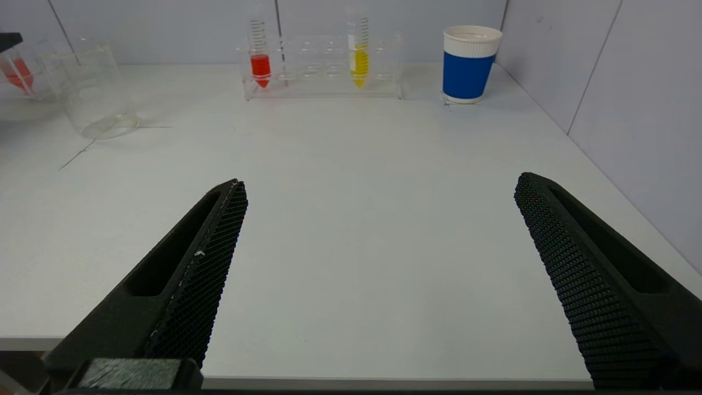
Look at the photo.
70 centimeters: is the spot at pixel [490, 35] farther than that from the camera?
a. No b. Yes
a.
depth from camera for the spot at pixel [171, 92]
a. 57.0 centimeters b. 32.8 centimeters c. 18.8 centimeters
a.
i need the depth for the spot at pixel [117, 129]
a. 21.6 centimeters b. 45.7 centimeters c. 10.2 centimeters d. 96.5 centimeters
b.
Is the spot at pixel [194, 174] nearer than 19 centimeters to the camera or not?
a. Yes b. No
b.
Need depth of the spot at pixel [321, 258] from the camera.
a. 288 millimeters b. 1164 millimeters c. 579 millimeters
a.
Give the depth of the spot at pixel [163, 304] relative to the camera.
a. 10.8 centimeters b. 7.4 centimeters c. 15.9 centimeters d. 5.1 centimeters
b.
